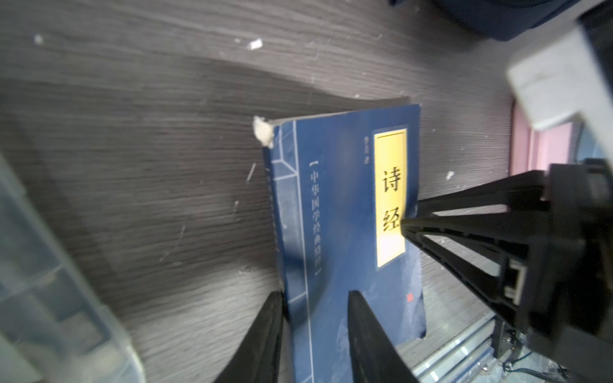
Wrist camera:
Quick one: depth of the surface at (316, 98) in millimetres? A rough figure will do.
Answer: 116
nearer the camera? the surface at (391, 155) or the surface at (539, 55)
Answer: surface at (539, 55)
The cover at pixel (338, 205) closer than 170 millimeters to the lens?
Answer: yes
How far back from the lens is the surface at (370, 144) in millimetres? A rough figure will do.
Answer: 119
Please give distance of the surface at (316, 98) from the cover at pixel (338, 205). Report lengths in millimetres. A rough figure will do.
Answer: 56
